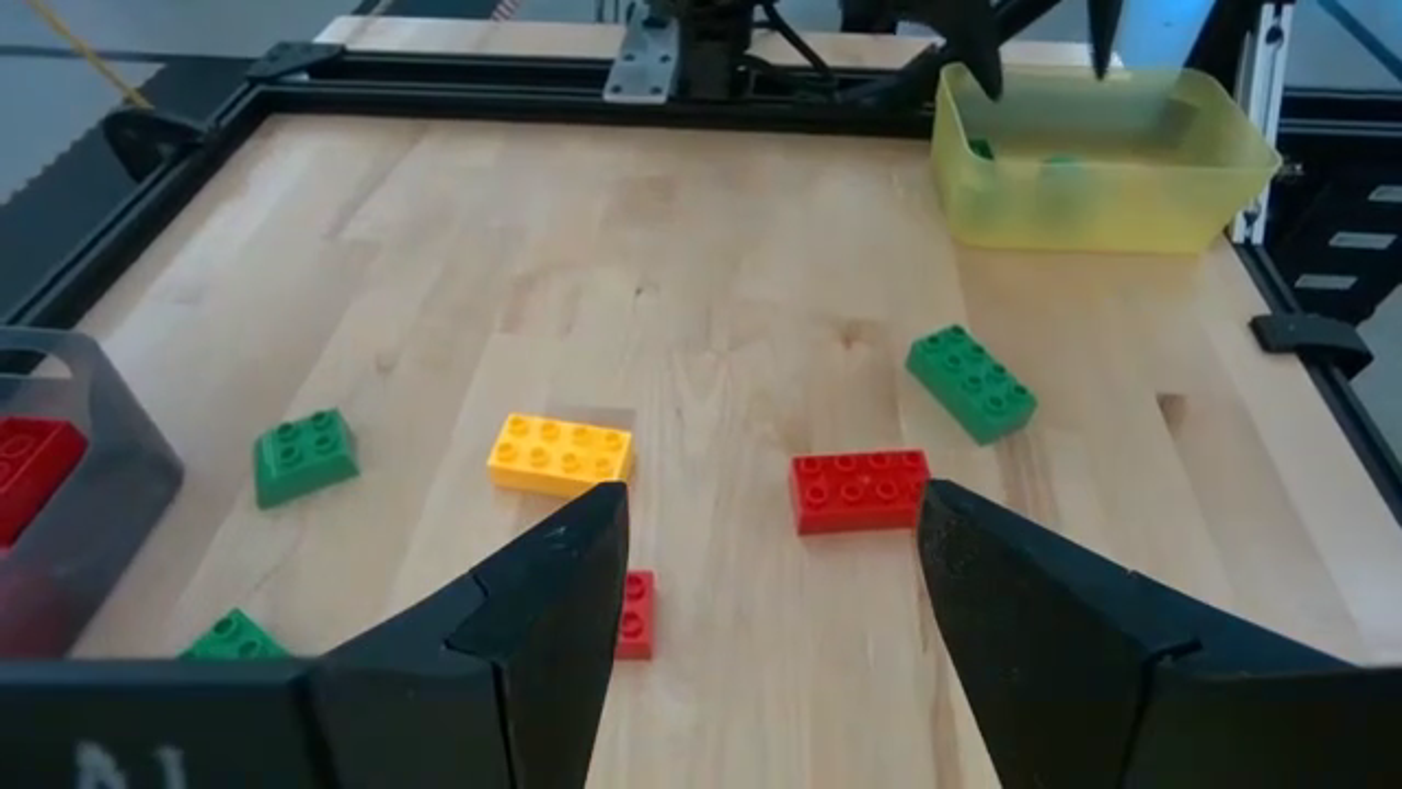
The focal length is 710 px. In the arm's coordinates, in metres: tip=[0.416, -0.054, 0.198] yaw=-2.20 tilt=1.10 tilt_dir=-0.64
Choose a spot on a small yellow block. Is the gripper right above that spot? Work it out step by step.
Small yellow block: pixel (557, 456)
Where the gripper would land: below the image
Gap right in the image ≈ -0.079 m
Gap up in the image ≈ 0.151 m
Image right, in the arm's axes = (cos(yaw), sin(yaw)) = (cos(-2.20), sin(-2.20)) = (-0.589, -0.808)
Image up, in the arm's axes = (-sin(yaw), cos(yaw)) = (0.808, -0.589)
Move = gap right * image right + gap up * image up = -0.079 * (-0.589, -0.808) + 0.151 * (0.808, -0.589) = (0.169, -0.025) m
Target = tip + move = (0.416, -0.054) + (0.169, -0.025) = (0.585, -0.079) m
Distance to move = sqrt(0.169^2 + (-0.025)^2) = 0.171 m
Lined up (within 0.02 m)? 0.171 >= 0.02, so no
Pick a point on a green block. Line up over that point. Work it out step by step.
Green block: pixel (951, 364)
Where the gripper would land: below the image
Gap right in the image ≈ 0.122 m
Gap up in the image ≈ 0.208 m
Image right, in the arm's axes = (cos(yaw), sin(yaw)) = (cos(-2.20), sin(-2.20)) = (-0.589, -0.808)
Image up, in the arm's axes = (-sin(yaw), cos(yaw)) = (0.808, -0.589)
Move = gap right * image right + gap up * image up = 0.122 * (-0.589, -0.808) + 0.208 * (0.808, -0.589) = (0.096, -0.221) m
Target = tip + move = (0.416, -0.054) + (0.096, -0.221) = (0.512, -0.275) m
Distance to move = sqrt(0.096^2 + (-0.221)^2) = 0.241 m
Lined up before the move (within 0.02 m)? 0.241 >= 0.02, so no
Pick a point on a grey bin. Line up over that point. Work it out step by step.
Grey bin: pixel (75, 549)
Where the gripper would land: below the image
Gap right in the image ≈ -0.272 m
Gap up in the image ≈ 0.095 m
Image right, in the arm's axes = (cos(yaw), sin(yaw)) = (cos(-2.20), sin(-2.20)) = (-0.589, -0.808)
Image up, in the arm's axes = (-sin(yaw), cos(yaw)) = (0.808, -0.589)
Move = gap right * image right + gap up * image up = -0.272 * (-0.589, -0.808) + 0.095 * (0.808, -0.589) = (0.237, 0.164) m
Target = tip + move = (0.416, -0.054) + (0.237, 0.164) = (0.653, 0.110) m
Distance to move = sqrt(0.237^2 + 0.164^2) = 0.288 m
Lined up before the move (within 0.02 m)? 0.288 >= 0.02, so no
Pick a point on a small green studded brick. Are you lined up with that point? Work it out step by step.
Small green studded brick: pixel (235, 638)
Where the gripper would land: below the image
Gap right in the image ≈ -0.196 m
Gap up in the image ≈ 0.062 m
Image right, in the arm's axes = (cos(yaw), sin(yaw)) = (cos(-2.20), sin(-2.20)) = (-0.589, -0.808)
Image up, in the arm's axes = (-sin(yaw), cos(yaw)) = (0.808, -0.589)
Move = gap right * image right + gap up * image up = -0.196 * (-0.589, -0.808) + 0.062 * (0.808, -0.589) = (0.166, 0.122) m
Target = tip + move = (0.416, -0.054) + (0.166, 0.122) = (0.582, 0.068) m
Distance to move = sqrt(0.166^2 + 0.122^2) = 0.206 m
Lined up (within 0.02 m)? 0.206 >= 0.02, so no
